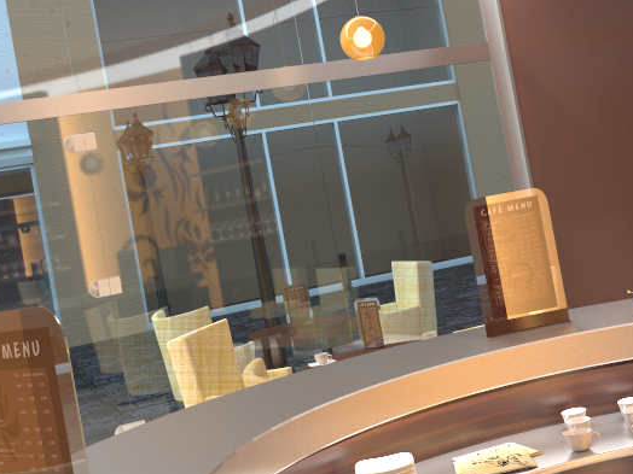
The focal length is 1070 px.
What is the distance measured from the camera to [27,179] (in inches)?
290

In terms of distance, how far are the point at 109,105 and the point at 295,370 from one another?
2.30 m

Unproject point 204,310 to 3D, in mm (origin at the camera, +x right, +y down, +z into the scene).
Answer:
(-778, 513, 7678)

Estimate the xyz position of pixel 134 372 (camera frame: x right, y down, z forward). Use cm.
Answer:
(-123, 92, 753)

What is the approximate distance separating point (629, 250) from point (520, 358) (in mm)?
4568

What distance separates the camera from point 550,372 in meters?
2.94

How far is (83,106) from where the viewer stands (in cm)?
746

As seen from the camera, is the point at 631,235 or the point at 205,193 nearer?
the point at 631,235

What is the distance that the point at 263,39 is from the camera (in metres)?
7.85

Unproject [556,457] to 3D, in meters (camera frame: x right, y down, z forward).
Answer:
(0.62, 0.57, 2.78)

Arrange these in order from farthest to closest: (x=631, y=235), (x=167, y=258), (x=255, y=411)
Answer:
(x=167, y=258)
(x=631, y=235)
(x=255, y=411)

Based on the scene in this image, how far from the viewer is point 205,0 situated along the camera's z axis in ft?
25.4

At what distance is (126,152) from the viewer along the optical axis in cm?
755

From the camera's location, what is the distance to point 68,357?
1209 mm

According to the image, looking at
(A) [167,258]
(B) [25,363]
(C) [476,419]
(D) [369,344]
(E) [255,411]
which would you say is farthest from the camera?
(A) [167,258]

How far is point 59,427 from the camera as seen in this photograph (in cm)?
124

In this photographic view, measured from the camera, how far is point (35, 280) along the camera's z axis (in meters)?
7.36

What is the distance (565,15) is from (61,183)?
3.69 m

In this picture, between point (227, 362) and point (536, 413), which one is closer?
point (536, 413)

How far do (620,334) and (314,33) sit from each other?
541 centimetres

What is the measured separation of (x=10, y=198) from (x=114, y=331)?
3.70 feet

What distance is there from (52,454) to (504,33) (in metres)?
7.52
